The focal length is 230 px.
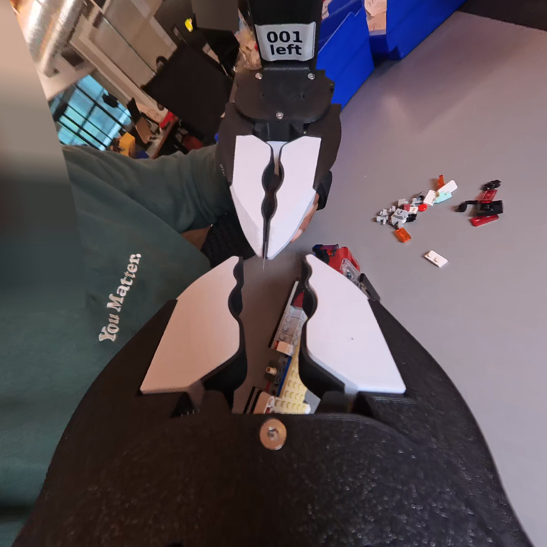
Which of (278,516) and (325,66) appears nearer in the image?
(278,516)

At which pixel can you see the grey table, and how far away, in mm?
[444,325], 184 mm

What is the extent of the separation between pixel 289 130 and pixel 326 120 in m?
0.027

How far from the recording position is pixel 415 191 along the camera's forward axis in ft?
0.845

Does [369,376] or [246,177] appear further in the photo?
[246,177]

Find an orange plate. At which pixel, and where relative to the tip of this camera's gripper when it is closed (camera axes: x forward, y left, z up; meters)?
(402, 235), offset (0.094, -0.135, 0.031)

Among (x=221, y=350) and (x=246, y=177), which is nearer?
(x=221, y=350)

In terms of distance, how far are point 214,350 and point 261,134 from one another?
166 mm

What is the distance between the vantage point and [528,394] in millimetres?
142

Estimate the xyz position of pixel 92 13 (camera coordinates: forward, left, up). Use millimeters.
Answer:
(4260, 3355, 4831)

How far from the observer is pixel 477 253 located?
0.193 metres

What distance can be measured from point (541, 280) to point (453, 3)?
1.577ft

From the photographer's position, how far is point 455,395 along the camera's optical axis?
61 mm

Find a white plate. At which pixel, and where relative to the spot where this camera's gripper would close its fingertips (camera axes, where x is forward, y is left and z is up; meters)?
(435,259), offset (0.063, -0.146, 0.004)

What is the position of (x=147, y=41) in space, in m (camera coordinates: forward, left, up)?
(4.496, 2.464, 4.540)

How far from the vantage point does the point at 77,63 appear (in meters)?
4.765

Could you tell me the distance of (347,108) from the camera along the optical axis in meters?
0.431

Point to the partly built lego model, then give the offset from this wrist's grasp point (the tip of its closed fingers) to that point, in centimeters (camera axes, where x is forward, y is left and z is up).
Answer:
[288,334], offset (5.3, -1.4, -6.1)

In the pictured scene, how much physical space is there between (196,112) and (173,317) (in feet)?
4.171

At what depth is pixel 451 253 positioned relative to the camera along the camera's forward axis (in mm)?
206

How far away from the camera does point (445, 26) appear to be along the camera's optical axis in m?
0.365
